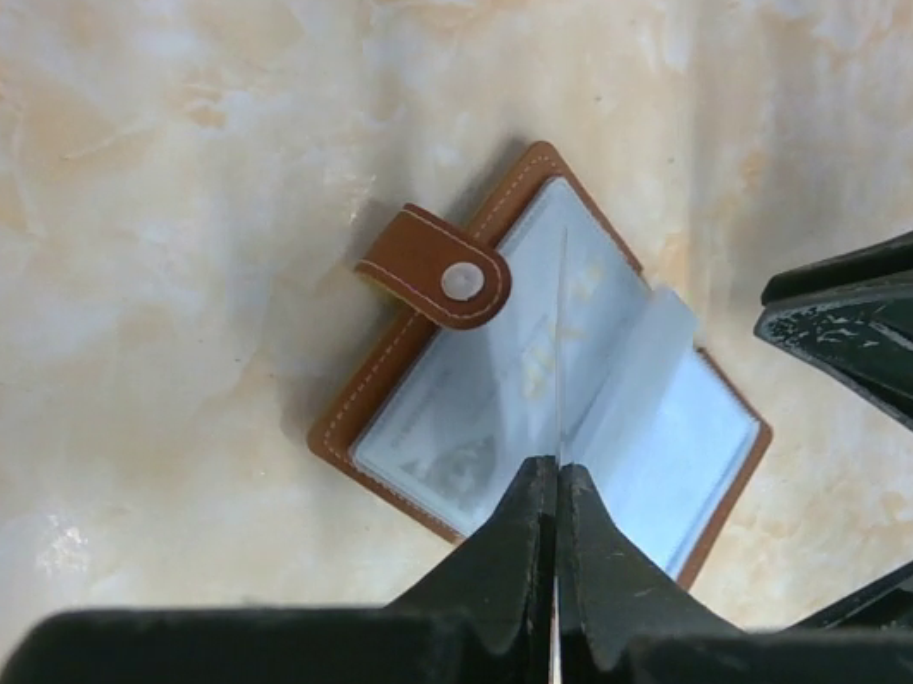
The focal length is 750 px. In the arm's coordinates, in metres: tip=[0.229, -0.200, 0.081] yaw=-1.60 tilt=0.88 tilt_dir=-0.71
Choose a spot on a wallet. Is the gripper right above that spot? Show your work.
Wallet: at (533, 360)
Going straight down, the gripper lands at: (418, 421)
Gap right in the picture ≈ 0.038 m
Gap up in the picture ≈ 0.012 m
Picture right, in the arm's axes = (cos(yaw), sin(yaw)) = (cos(-1.60), sin(-1.60)) = (-0.029, -1.000)
Picture up, in the arm's axes = (-sin(yaw), cos(yaw)) = (1.000, -0.029)
Move = gap right · picture right + gap up · picture up = 0.038 · (-0.029, -1.000) + 0.012 · (1.000, -0.029) = (0.011, -0.038) m
Goal = tip + move = (0.229, -0.200) + (0.011, -0.038) = (0.240, -0.238) m
Distance to move = √(0.011² + (-0.038)²) = 0.040 m
Lined up (within 0.02 m)? 0.040 ≥ 0.02, so no
